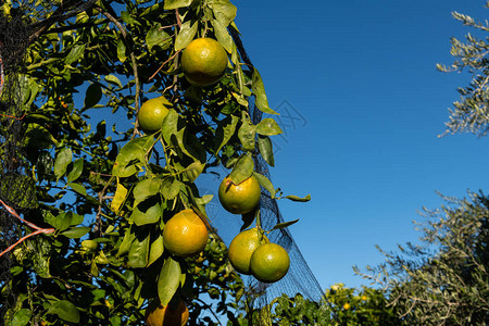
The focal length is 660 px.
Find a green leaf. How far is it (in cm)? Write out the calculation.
Position in the image: (168, 280)
Edge pixels: (163, 304), (173, 260)
Apparent size = √((173 - 163)² + (304 - 260)²) = 45 px
Real size ≈ 6.7 cm
Depth = focal length · real size / apparent size = 660 · 6.7 / 45 = 98.3 cm
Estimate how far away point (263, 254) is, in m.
1.009
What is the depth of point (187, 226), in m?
0.950
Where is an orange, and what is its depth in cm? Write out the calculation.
Position in the image: (203, 62)
Edge pixels: (197, 85), (211, 38)
Apparent size = √((211 - 197)² + (85 - 38)²) = 49 px
Real size ≈ 7.3 cm
Depth = focal length · real size / apparent size = 660 · 7.3 / 49 = 98.3 cm
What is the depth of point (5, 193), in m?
1.060
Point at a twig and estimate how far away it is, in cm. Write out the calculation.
Position in the image: (132, 62)
Edge pixels: (108, 12), (138, 132)
Apparent size = √((138 - 108)² + (132 - 12)²) = 124 px
Real size ≈ 23.5 cm
Depth = focal length · real size / apparent size = 660 · 23.5 / 124 = 125.1 cm
